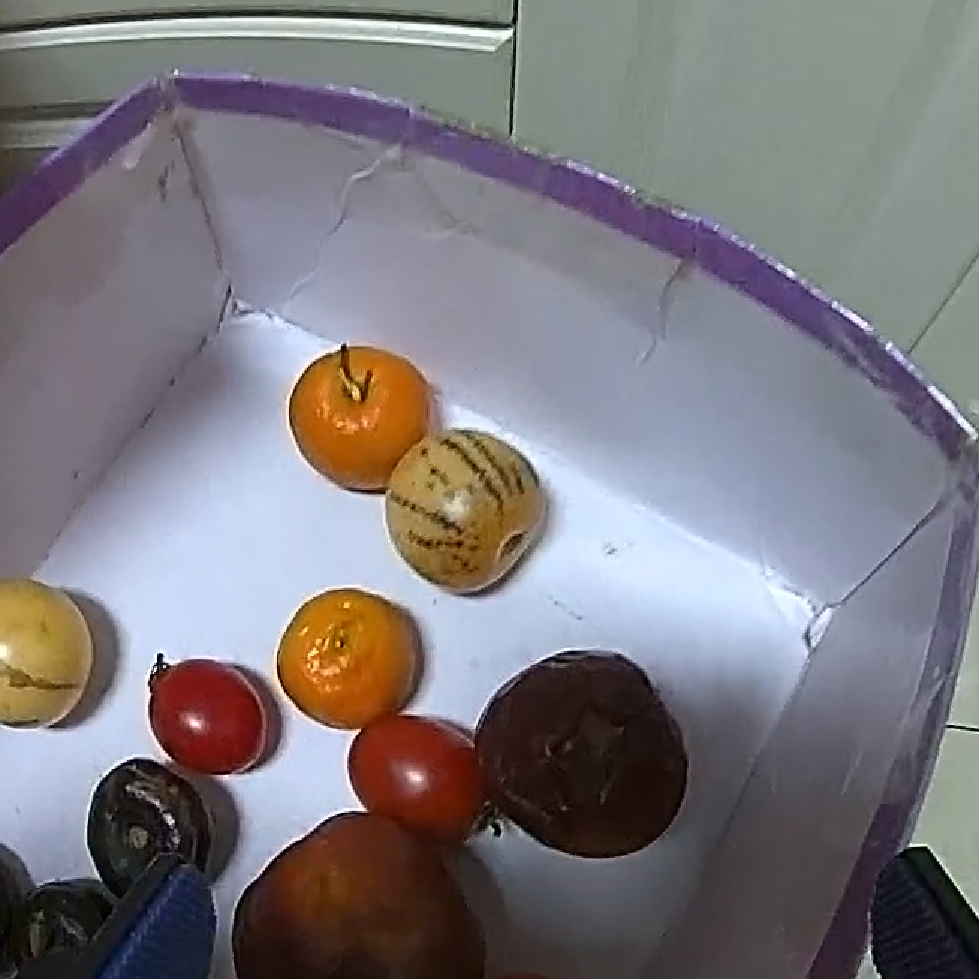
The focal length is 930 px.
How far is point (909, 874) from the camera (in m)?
0.101
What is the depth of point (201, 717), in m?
0.246
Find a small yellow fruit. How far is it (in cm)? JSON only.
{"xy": [20, 650], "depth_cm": 23.3}
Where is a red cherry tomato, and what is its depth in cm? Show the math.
Pixel: (211, 725)
Opposite edges: (209, 660), (209, 773)
Size in the image = 773 − 660 = 113 px
True size ≈ 3.2 cm
Distance = focal length × true size ÷ size in the image = 930 × 3.2 ÷ 113 = 26.3 cm
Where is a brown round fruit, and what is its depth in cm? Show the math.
Pixel: (586, 765)
Opposite edges: (552, 657), (615, 857)
Size in the image = √((615 − 552)² + (857 − 657)²) = 210 px
True size ≈ 5.2 cm
Distance = focal length × true size ÷ size in the image = 930 × 5.2 ÷ 210 = 23.0 cm
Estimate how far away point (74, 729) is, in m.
0.266
